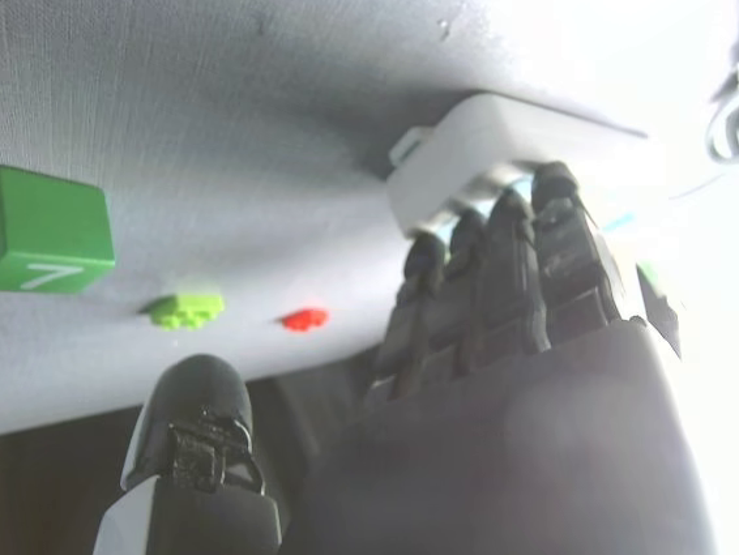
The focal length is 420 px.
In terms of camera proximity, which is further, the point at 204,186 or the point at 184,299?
the point at 184,299

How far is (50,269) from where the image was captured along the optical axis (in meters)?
0.134

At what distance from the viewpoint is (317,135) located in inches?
6.08

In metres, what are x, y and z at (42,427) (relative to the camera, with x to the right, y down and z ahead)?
(-0.376, 0.174, 0.509)

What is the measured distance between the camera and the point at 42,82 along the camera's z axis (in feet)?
0.351

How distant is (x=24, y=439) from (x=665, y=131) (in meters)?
0.671

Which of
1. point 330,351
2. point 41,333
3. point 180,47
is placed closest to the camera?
point 180,47

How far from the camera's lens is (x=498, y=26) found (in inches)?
5.03

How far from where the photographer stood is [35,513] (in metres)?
0.478

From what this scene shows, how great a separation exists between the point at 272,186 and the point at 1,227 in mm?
85

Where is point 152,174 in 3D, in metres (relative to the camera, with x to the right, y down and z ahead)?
(-0.072, -0.034, 0.150)

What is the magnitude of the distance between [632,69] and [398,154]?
0.100 meters

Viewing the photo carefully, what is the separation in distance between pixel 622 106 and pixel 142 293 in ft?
0.859

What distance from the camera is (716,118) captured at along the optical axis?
8.37 inches

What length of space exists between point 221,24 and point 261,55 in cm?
1.3

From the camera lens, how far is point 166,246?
0.202 metres

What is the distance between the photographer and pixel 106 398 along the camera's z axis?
1.581ft

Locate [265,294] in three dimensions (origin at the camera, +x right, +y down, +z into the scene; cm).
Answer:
(-7.2, 1.2, 30.7)

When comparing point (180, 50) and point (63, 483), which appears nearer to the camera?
point (180, 50)

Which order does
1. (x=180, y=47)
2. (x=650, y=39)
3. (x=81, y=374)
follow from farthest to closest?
(x=81, y=374), (x=650, y=39), (x=180, y=47)

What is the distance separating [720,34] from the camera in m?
0.155

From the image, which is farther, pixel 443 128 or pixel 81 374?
pixel 81 374

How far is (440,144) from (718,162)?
186mm
